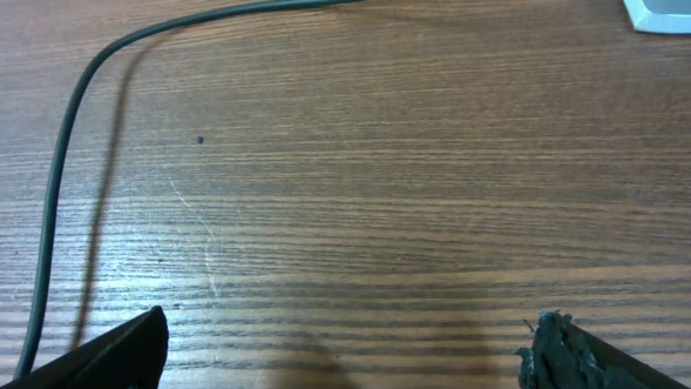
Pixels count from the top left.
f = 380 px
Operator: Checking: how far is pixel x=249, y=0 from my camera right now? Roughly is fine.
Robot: 20 cm or so.
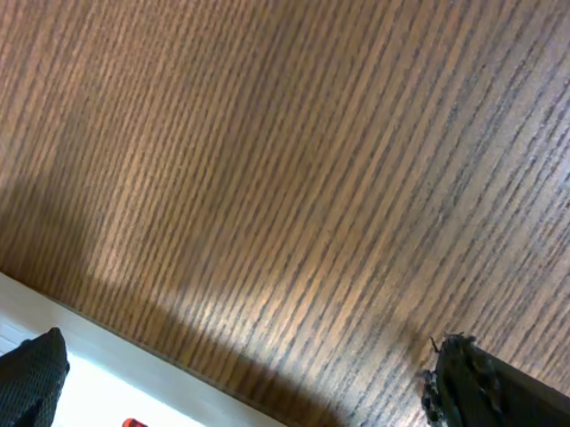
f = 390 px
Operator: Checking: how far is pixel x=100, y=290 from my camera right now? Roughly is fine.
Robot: 11 cm or so.
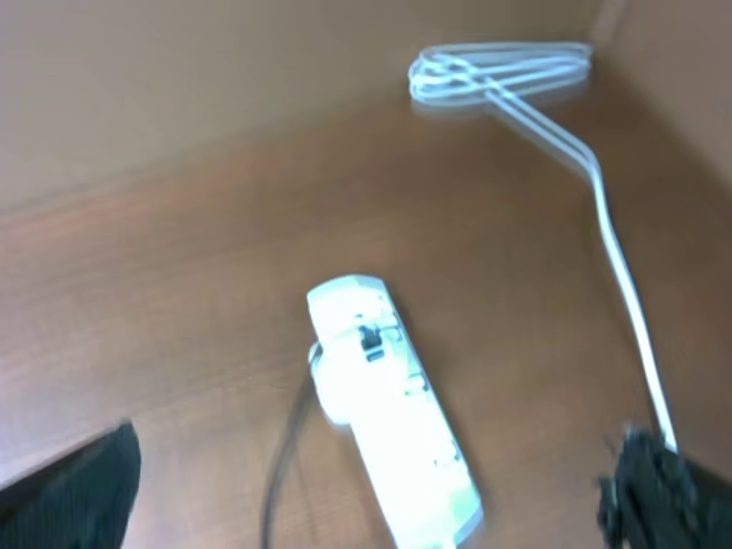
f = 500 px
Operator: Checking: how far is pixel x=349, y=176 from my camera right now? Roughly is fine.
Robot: 50 cm or so.
